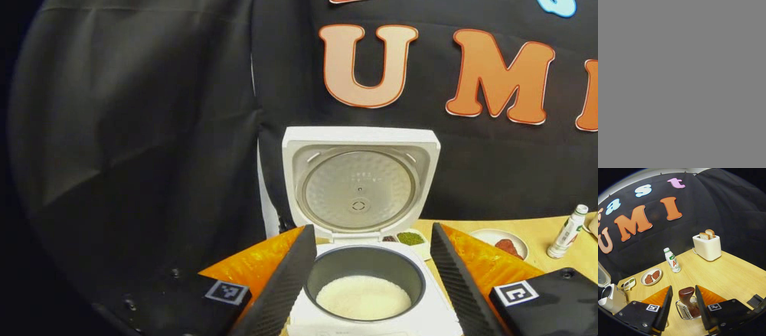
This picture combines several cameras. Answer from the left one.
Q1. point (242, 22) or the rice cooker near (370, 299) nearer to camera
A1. The rice cooker near (370, 299), I think.

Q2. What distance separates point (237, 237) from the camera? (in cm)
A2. 99.5cm from the camera.

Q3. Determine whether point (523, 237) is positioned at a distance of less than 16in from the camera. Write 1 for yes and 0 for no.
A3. 0

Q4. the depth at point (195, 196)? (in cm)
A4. Roughly 75.1cm from the viewpoint.

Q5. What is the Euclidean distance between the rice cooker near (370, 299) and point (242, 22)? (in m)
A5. roughly 1.038m

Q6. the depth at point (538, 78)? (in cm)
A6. Maybe 41.1cm.

